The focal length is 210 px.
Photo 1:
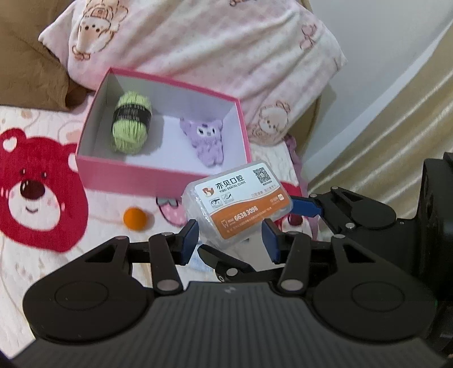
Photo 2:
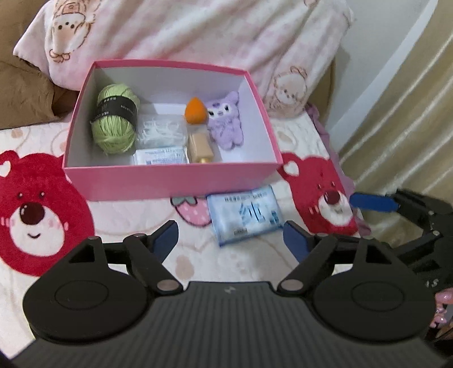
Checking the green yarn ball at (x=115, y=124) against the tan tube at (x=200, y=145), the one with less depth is the green yarn ball.
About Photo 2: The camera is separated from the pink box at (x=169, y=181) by 10.5 inches.
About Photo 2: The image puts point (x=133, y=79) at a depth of 12.7 inches.
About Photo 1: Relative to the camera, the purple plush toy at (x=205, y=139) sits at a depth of 17.8 inches.
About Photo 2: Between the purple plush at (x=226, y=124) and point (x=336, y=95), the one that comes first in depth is the purple plush at (x=226, y=124).
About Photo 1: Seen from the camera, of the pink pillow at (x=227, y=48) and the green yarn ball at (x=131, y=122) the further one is the pink pillow.
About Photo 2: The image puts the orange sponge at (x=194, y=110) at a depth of 14.4 inches.
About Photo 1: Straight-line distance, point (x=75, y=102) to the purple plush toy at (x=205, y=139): 12.3 inches.
